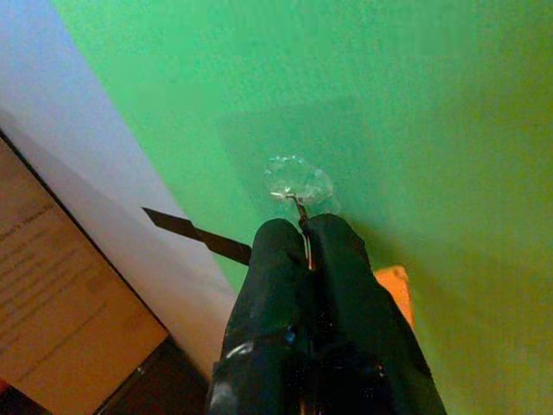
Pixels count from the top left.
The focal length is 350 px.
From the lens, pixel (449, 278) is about 9.3 cm away.
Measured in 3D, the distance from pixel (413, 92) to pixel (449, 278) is 5.2 cm.
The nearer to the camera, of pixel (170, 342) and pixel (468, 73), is pixel (468, 73).
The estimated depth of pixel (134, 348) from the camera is 55.0 cm.
